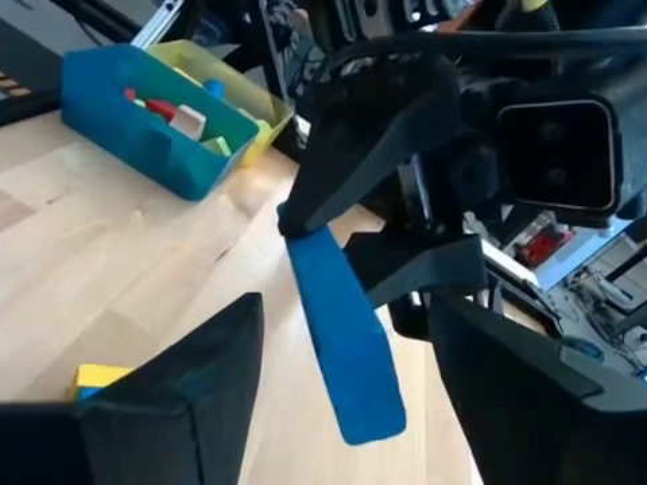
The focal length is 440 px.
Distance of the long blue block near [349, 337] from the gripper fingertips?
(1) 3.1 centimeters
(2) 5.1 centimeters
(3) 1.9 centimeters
(3) 1.9 centimeters
